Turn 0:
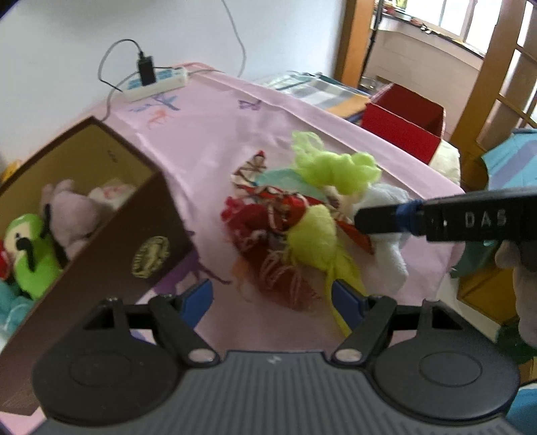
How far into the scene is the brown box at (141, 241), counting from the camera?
7 inches
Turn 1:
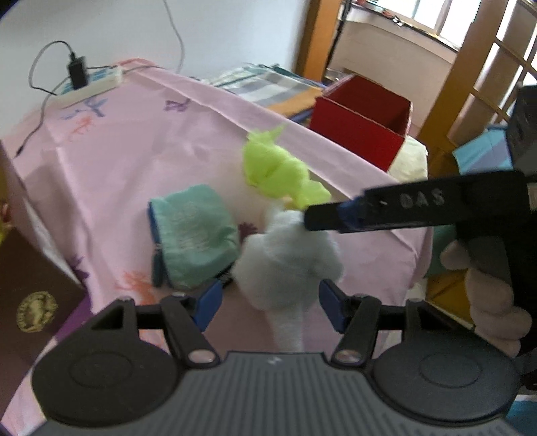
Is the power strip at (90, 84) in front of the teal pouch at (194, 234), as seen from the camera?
No
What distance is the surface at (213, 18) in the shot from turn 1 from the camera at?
25 inches
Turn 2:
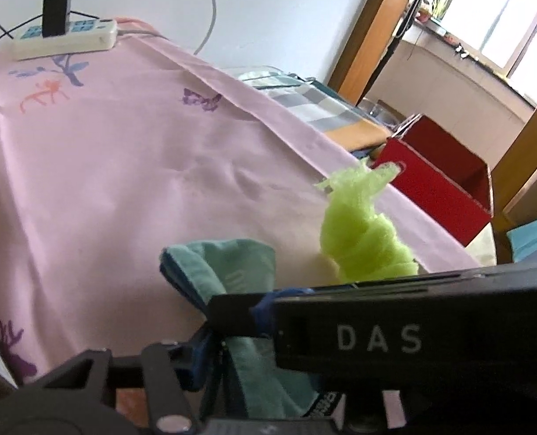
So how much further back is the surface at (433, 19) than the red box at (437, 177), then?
46 inches
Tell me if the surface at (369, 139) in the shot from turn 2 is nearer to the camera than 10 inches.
No
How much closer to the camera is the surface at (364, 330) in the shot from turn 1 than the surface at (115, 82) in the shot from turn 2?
10 inches
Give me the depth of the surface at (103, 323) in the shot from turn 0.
3 inches
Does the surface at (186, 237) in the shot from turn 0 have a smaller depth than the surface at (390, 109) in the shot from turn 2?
Yes
